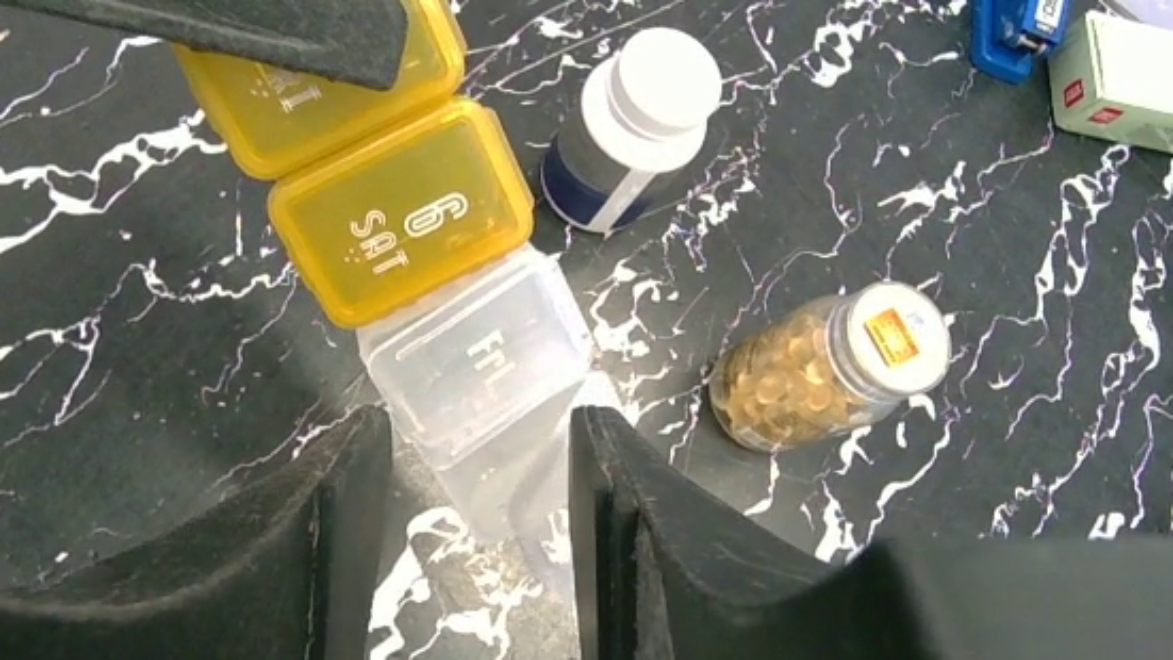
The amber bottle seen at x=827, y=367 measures 49 mm across.
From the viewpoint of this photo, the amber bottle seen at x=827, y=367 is 288 mm away.
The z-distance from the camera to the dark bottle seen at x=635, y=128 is 298 mm.
